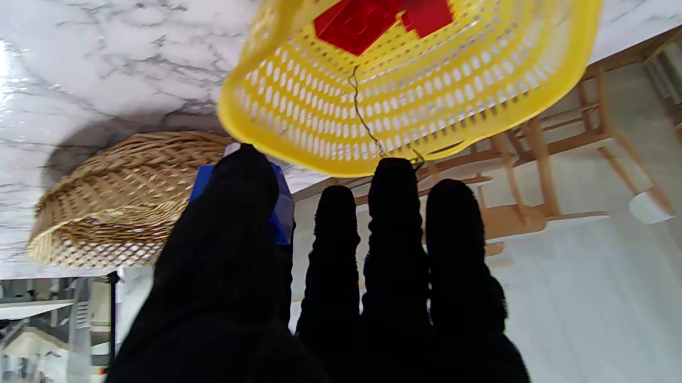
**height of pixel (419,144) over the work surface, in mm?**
It's 61 mm up.

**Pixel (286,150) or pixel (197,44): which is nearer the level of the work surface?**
Pixel (197,44) is lower.

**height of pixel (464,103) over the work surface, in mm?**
Its height is 45 mm.

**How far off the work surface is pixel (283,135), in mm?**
It's 58 mm up.

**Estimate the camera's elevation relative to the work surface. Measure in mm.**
The camera is at 156 mm.

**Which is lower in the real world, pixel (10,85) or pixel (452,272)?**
Pixel (10,85) is lower.

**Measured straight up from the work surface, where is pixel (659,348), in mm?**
Its height is 292 mm.

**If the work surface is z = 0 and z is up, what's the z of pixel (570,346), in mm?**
It's 277 mm up.

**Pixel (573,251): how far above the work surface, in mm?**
It's 149 mm up.

